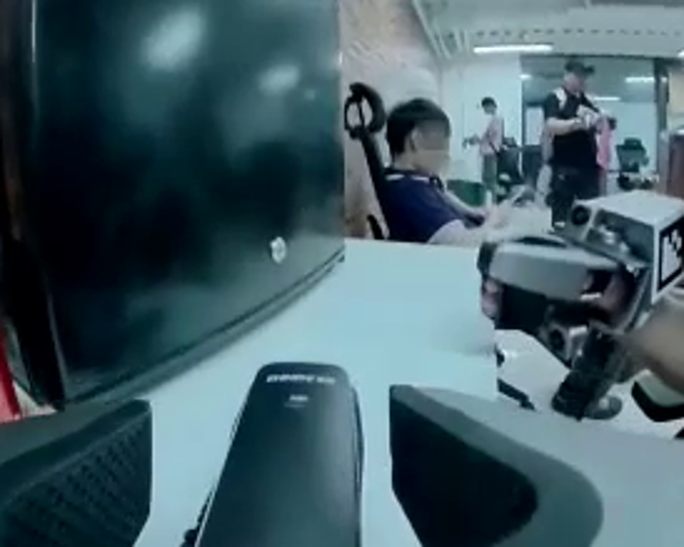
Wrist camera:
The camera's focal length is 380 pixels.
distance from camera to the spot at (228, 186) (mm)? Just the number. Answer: 277
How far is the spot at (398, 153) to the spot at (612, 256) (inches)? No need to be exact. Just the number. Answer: 37
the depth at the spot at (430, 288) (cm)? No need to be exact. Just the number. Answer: 48
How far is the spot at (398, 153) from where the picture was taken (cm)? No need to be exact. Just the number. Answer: 114
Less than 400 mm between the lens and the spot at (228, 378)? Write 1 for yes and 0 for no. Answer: 1
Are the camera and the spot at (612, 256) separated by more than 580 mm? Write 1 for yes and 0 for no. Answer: 0
